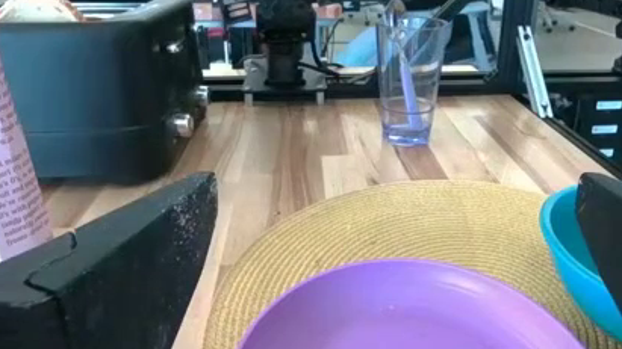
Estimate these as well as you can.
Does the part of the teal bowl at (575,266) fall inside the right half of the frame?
yes

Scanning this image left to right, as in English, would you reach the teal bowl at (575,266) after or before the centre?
after

